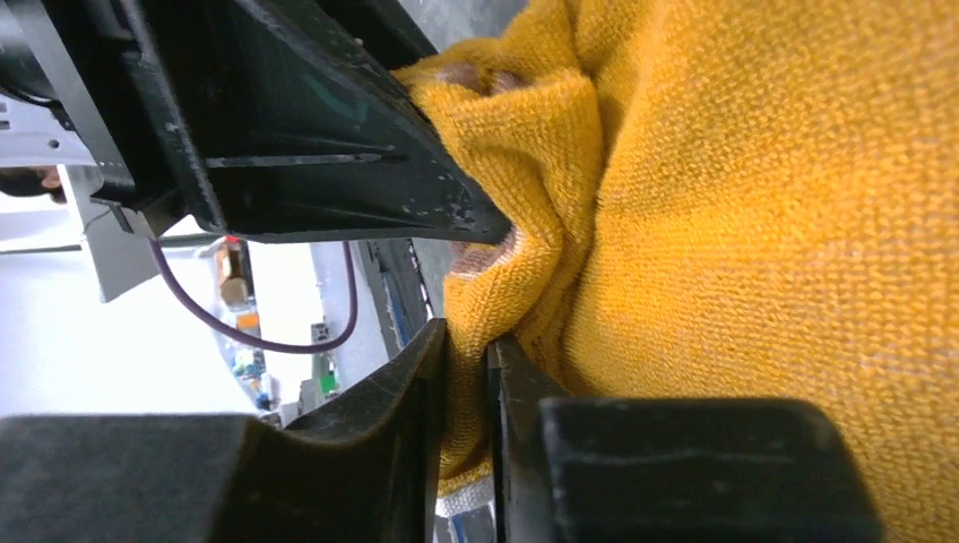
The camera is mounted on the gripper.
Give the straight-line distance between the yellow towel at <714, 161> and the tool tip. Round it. 0.09 meters
